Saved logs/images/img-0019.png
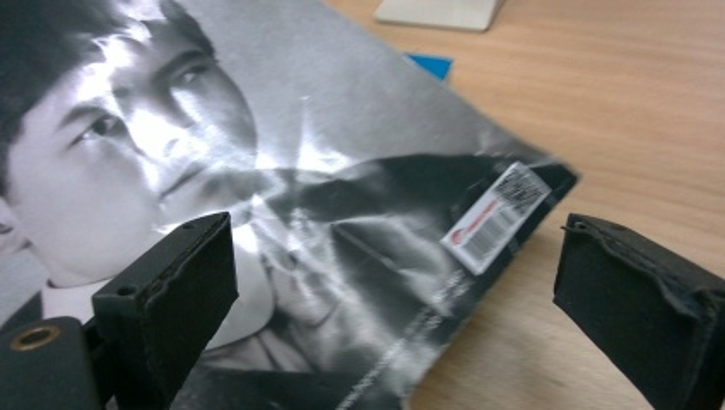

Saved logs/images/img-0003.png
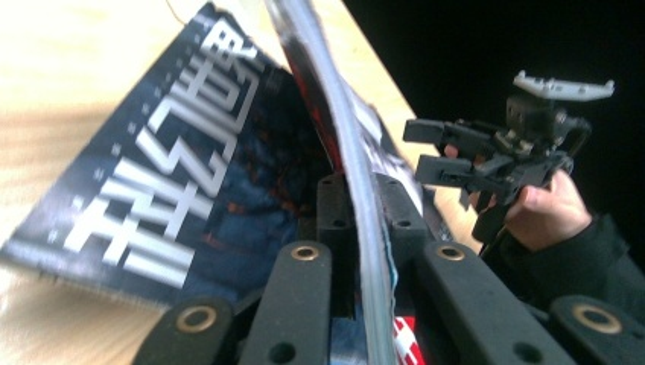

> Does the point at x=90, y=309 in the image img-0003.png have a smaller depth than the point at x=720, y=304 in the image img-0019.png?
nope
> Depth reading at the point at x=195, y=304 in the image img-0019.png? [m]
around 0.072 m
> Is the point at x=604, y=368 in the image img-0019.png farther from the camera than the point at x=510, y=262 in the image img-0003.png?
nope
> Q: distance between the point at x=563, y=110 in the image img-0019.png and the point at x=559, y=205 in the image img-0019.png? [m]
around 0.055 m
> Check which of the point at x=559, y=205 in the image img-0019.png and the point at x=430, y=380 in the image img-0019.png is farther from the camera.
the point at x=559, y=205 in the image img-0019.png
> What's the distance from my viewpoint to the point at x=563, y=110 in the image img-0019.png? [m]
around 0.182 m
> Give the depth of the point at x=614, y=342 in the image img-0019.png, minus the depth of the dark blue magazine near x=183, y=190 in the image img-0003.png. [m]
-0.072 m
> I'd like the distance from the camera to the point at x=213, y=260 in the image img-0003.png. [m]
around 0.139 m
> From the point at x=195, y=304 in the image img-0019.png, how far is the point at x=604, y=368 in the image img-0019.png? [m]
around 0.130 m
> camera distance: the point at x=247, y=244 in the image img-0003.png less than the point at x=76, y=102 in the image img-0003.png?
yep
